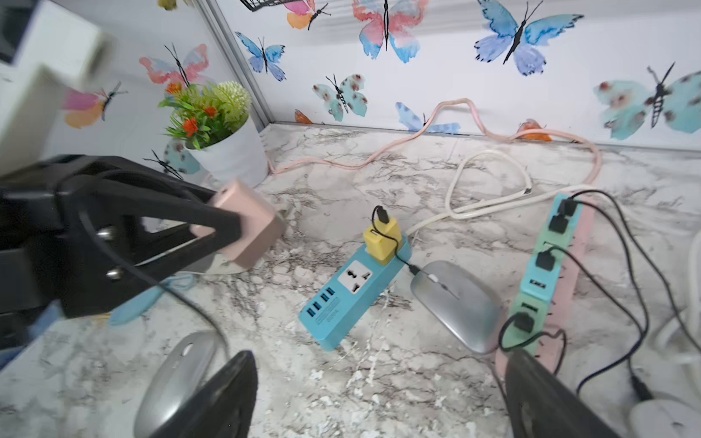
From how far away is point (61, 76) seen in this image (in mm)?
127

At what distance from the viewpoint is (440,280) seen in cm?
34.2

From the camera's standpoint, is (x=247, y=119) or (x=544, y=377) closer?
(x=544, y=377)

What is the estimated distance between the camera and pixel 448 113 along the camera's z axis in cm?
53.5

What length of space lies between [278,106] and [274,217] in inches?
26.11

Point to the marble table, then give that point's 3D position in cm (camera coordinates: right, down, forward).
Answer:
(360,416), at (1.2, 18.0, 28.9)

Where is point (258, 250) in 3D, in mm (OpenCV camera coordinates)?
(-60, 19, 195)

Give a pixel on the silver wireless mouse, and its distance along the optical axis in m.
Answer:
[454,300], 0.322 m

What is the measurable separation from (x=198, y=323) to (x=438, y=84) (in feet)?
1.744

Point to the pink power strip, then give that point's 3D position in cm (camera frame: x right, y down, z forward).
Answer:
[578, 250], at (26.8, 3.5, 31.7)

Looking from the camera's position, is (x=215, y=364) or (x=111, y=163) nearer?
(x=111, y=163)

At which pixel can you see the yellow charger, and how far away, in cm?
(382,240), 32.7 cm

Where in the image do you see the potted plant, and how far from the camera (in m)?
(223, 137), 0.531 m

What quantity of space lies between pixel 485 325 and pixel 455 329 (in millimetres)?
31

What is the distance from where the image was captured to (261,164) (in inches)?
23.32

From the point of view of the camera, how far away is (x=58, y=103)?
14.5 cm

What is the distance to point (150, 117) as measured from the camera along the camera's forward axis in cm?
62.8

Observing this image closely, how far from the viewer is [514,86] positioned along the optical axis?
444 mm

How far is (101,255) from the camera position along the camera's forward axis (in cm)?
14.3

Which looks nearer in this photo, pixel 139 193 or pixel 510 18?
pixel 139 193

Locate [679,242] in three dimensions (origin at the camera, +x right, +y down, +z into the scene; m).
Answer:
(0.364, 0.024, 0.289)

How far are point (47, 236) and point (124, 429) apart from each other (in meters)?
0.338
